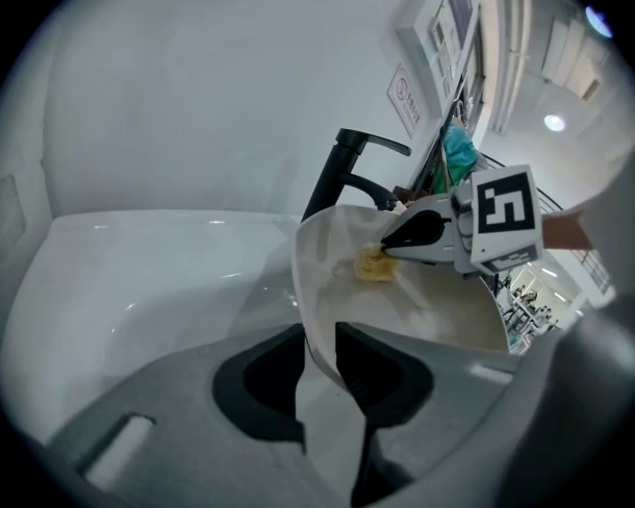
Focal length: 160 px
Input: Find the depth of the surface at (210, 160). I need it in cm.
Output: 16.9 centimetres
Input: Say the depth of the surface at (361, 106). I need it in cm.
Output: 25.5 centimetres
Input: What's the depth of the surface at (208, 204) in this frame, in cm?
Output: 20.4 centimetres
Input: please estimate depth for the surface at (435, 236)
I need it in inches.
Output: 6.5 inches
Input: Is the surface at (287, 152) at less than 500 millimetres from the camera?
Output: yes
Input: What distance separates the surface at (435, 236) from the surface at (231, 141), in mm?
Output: 295 millimetres
